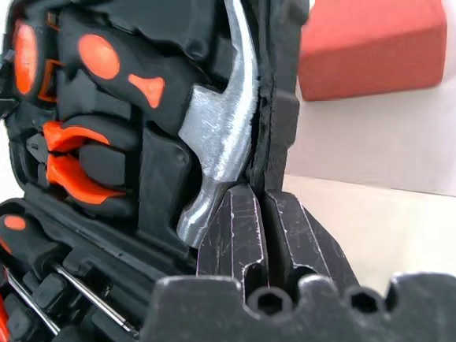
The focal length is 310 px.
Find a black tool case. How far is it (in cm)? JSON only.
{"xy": [121, 252], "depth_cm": 14.6}
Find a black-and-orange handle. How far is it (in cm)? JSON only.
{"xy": [123, 63], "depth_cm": 13.3}
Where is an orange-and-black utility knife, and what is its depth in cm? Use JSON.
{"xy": [61, 138], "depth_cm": 18.5}
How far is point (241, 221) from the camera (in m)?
0.074
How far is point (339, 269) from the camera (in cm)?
6.3
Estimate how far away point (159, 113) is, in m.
0.129
